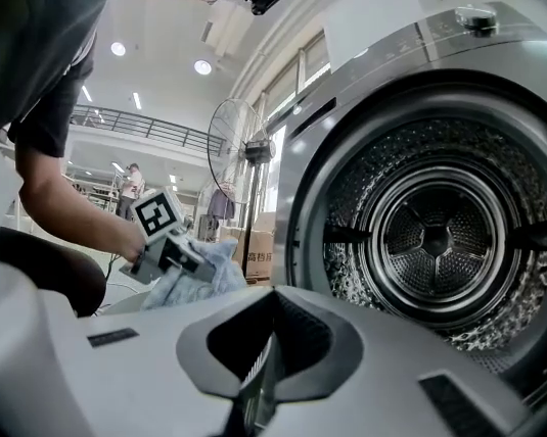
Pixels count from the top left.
> Tell me how far into the scene the point at (163,102) sits, measured from the camera. Round it.
roughly 3.4 meters
> Which lies at the greater depth: the point at (212,84) or the point at (380,296)?
the point at (212,84)
> depth from camera for the point at (194,191)
Round it.
roughly 5.3 meters
> Compared with the point at (389,243), is the point at (282,97) farther from the camera? (yes/no)
yes
> i need the depth for the point at (154,261)
Round it.
roughly 0.2 meters
> Any idea how far the point at (154,261) is from the point at (380,296)? Round it.
roughly 0.7 meters
